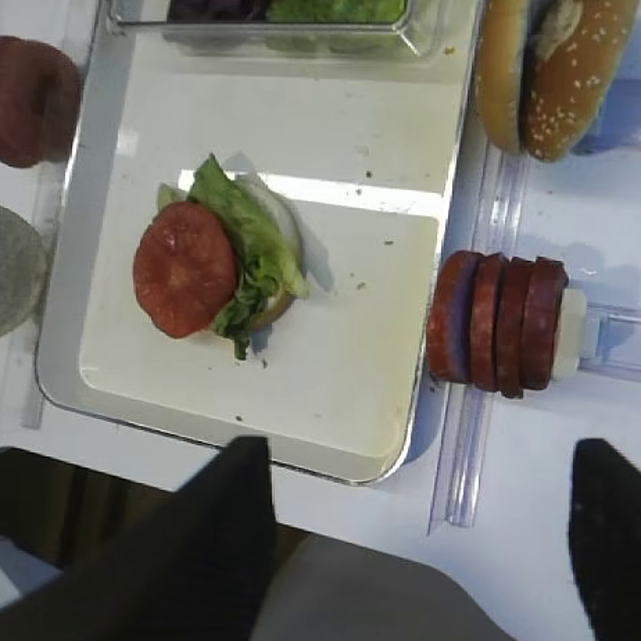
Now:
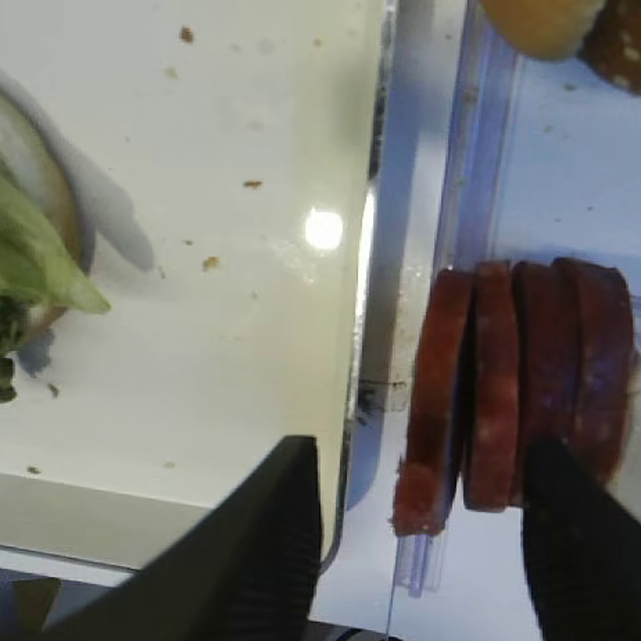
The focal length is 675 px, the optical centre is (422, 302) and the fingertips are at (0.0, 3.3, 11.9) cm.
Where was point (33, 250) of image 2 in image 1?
[280, 258]
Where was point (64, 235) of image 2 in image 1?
[294, 262]
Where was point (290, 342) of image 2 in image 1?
[396, 331]
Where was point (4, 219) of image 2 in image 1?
[271, 244]
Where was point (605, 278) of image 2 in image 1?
[551, 260]
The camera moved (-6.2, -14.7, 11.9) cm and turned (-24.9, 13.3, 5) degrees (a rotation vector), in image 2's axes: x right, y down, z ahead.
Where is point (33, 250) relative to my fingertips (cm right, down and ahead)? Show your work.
Same point in image 1: (280, 258)
Lens distortion: small
Corrected for the turn = (280, 258) rotated by (24.9, -13.3, -5) degrees = (49, -63)
Shift in y = -63 - 250 = -313 px
Pixels from centre = -63 - 302 = -365 px
Depth = (focal length · move down - pixels from centre · move ahead) / shift = (675 · (-14.7) - (-365) · 11.9) / (-313) = (-9922.5 - (-4343.5)) / (-313) = -5579 / (-313) = 17.8 cm
Right of the camera ≈ -10.1 cm
Down from the camera ≈ -1.3 cm
Offset = (right, down, depth) - fingertips = (-10.1, -1.3, 17.8) - (0.0, 3.3, 11.9) = (-10.1, -4.6, 5.9) cm
Would the fingertips close on that exact spot? no
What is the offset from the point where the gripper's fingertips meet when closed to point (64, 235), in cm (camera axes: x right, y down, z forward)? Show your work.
Same point in image 1: (294, 262)
Lens distortion: small
Corrected for the turn = (294, 262) rotated by (24.9, -13.3, -5) degrees = (69, -57)
Shift in y = -57 - 235 = -292 px
Pixels from centre = -57 - 302 = -359 px
Depth = (focal length · move down - pixels from centre · move ahead) / shift = (675 · (-14.7) - (-359) · 11.9) / (-292) = (-9922.5 - (-4272.1)) / (-292) = -5650.4 / (-292) = 19.4 cm
Right of the camera = (x - centre x) · depth / focal length = (64 - 422) · 19.4 / 675 = -10.3 cm
Down from the camera = (y - centre y) · depth / focal length = (235 - 302) · 19.4 / 675 = -1.9 cm
Offset = (right, down, depth) - fingertips = (-10.3, -1.9, 19.4) - (0.0, 3.3, 11.9) = (-10.3, -5.2, 7.5) cm
Would the fingertips close on that exact spot? no
